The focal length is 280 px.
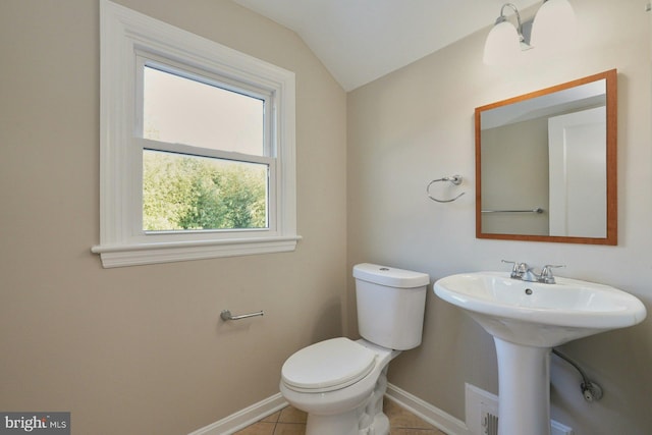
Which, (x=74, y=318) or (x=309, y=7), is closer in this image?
(x=74, y=318)

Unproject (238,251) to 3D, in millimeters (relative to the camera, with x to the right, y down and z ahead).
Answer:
(-465, 179, 1473)

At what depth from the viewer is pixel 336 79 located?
192cm

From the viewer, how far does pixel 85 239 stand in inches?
42.4

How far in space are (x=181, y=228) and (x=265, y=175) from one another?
21.5 inches

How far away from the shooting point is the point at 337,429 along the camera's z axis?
1182 mm

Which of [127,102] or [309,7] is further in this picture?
[309,7]

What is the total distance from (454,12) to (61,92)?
67.4 inches

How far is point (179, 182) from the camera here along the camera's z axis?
1.35m

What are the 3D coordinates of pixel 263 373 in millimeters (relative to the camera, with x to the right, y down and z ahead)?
(-354, 881, 1561)

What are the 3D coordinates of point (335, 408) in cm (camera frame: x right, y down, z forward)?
(4, 76, 110)

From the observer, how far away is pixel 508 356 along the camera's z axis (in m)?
1.00

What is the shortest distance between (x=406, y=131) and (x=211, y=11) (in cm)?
121

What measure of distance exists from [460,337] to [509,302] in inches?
15.4

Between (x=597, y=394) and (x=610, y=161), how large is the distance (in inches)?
34.0

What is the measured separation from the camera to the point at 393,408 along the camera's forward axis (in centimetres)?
163

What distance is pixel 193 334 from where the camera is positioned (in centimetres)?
132

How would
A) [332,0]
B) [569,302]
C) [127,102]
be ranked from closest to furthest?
[569,302] < [127,102] < [332,0]

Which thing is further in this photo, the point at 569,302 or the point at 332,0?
the point at 332,0

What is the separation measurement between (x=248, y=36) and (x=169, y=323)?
1526mm

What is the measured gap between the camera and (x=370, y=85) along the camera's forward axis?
1.83m

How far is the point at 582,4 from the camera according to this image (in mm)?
1066

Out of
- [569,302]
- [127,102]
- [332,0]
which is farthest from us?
[332,0]
